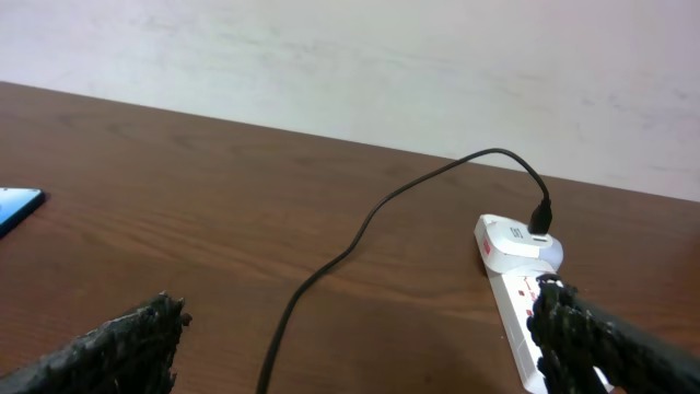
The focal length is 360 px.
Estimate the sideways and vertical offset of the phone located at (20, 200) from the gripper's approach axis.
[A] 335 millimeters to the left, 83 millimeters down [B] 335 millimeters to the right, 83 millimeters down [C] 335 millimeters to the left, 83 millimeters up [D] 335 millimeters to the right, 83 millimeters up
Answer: A
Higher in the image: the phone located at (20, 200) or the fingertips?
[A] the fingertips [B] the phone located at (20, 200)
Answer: B
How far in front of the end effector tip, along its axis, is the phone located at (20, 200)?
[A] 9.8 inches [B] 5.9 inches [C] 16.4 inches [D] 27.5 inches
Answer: A
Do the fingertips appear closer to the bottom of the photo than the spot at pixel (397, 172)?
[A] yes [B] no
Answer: A
